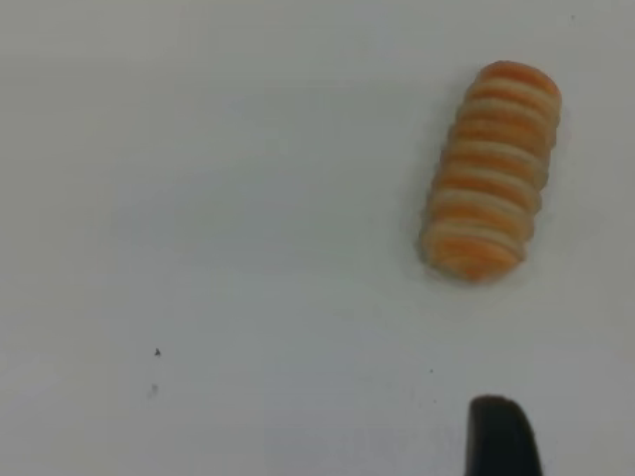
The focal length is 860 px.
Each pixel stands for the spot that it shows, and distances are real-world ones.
Prompt: What distance separates pixel (458, 468) from pixel (346, 277)? Reply in plain English.
Response: Best guess: 12.7 cm.

Prompt: camera-to-pixel (235, 180) minus camera-to-pixel (458, 468)? Reply in plain English.
Response: Pixel (235, 180) sits 7.4 cm further back.

Prompt: the depth at pixel (346, 277)? Reply in plain English.
Response: Estimated at 50.8 cm.

Prompt: Let me know the depth of pixel (347, 118). Reply in plain English.
Response: That's 55.5 cm.

Prompt: Give the depth of pixel (613, 377) relative to the camera. Reply in plain English.
Response: 48.4 cm or so.

Prompt: Estimate depth: pixel (611, 212). Reply in plain English.
Response: Around 52.9 cm.

